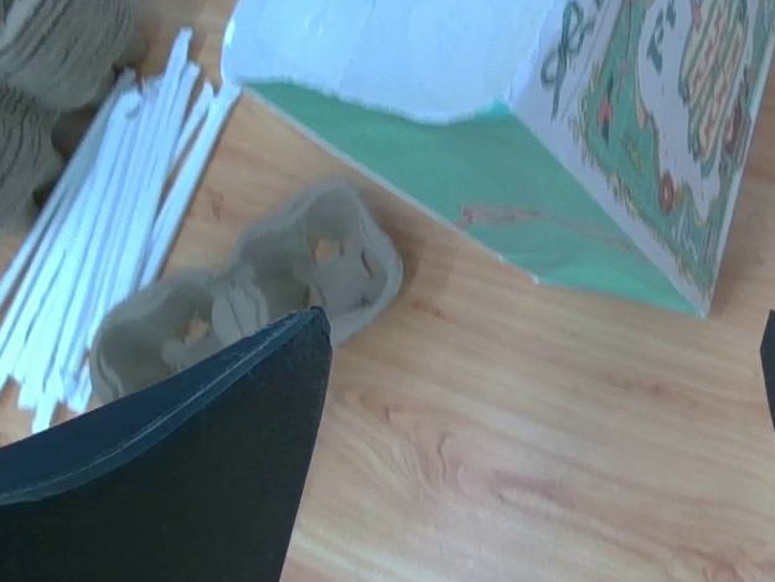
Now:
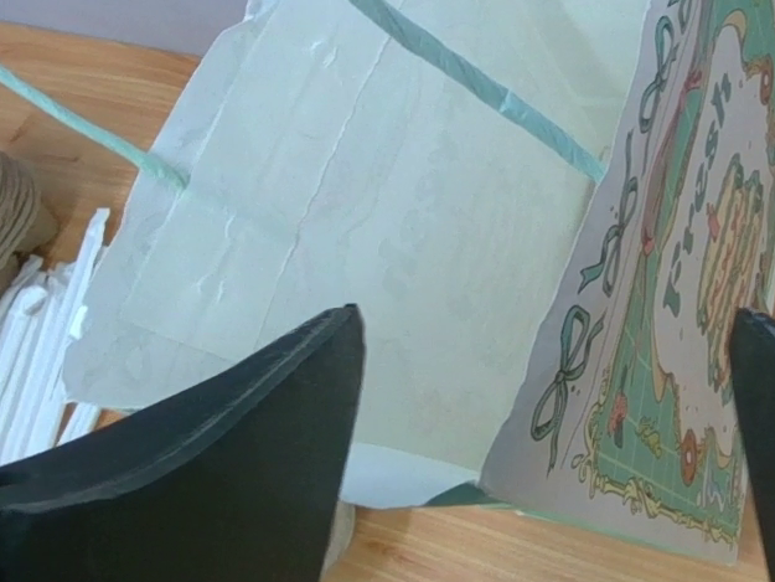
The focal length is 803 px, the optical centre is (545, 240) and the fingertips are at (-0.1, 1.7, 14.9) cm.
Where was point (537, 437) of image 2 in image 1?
[545, 85]
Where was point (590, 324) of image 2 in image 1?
[583, 21]
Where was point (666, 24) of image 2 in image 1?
out of view
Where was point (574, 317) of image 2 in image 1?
[572, 9]
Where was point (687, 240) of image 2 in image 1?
[670, 14]
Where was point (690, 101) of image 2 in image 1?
out of view
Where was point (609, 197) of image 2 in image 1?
out of view
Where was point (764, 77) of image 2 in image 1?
out of view
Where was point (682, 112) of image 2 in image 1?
out of view
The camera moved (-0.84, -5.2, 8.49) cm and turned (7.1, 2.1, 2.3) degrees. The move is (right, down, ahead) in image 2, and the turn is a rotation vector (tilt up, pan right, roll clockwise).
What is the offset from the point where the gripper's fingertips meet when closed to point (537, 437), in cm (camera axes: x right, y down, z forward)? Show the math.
Same point in image 1: (545, 85)
Lens distortion: small
With the camera's turn undone = (545, 85) rotated by (-7.1, -2.1, -2.3) degrees = (512, 187)
Parallax in y = 187 - 437 = -250 px
Pixels from centre = 187 - 240 = -53 px
Depth = (focal length * move down - pixels from centre * move ahead) / parallax = (803 * (-5.2) - (-53) * 8.49) / (-250) = (-4175.6 - (-449.97)) / (-250) = -3725.63 / (-250) = 14.9 cm
Right of the camera = (x - centre x) * depth / focal length = (537 - 545) * 14.9 / 803 = -0.1 cm
Down from the camera = (y - centre y) * depth / focal length = (437 - 240) * 14.9 / 803 = 3.7 cm
From the fingertips = (right, down, depth) - fingertips = (-0.1, 3.7, 14.9) - (-0.1, 1.7, 14.9) = (0.0, 2.0, 0.0) cm
If I closed now, would that point be between the fingertips? maybe
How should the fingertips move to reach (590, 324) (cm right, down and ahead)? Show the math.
Same point in image 1: (583, 21)
Lens distortion: small
With the camera's turn undone = (583, 21) rotated by (-7.1, -2.1, -2.3) degrees = (546, 124)
Parallax in y = 124 - 324 = -200 px
Pixels from centre = 124 - 240 = -116 px
Depth = (focal length * move down - pixels from centre * move ahead) / parallax = (803 * (-5.2) - (-116) * 8.49) / (-200) = (-4175.6 - (-984.84)) / (-200) = -3190.76 / (-200) = 16.0 cm
Right of the camera = (x - centre x) * depth / focal length = (590 - 545) * 16.0 / 803 = 0.9 cm
Down from the camera = (y - centre y) * depth / focal length = (324 - 240) * 16.0 / 803 = 1.7 cm
From the fingertips = (right, down, depth) - fingertips = (0.9, 1.7, 16.0) - (-0.1, 1.7, 14.9) = (1.0, 0.0, 1.1) cm
If I closed now, would that point be between the fingertips? maybe
